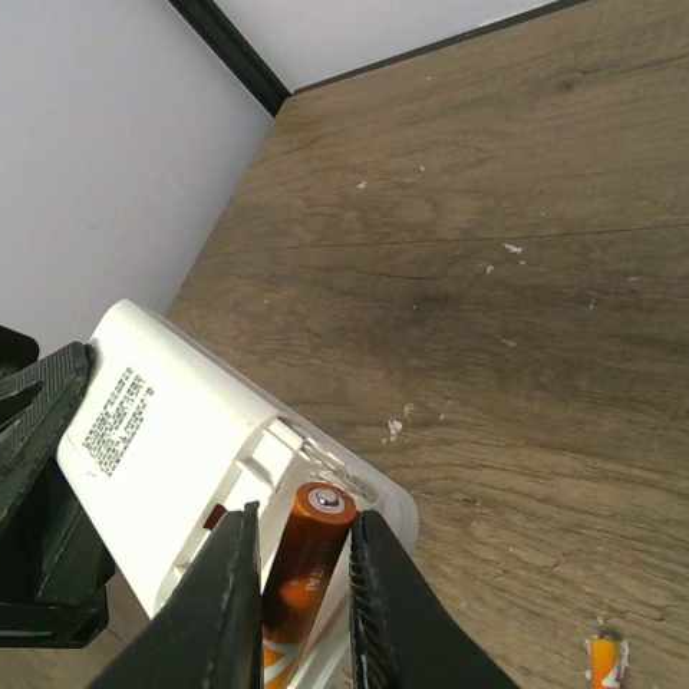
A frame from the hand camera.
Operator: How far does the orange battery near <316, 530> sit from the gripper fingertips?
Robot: 1.4 cm
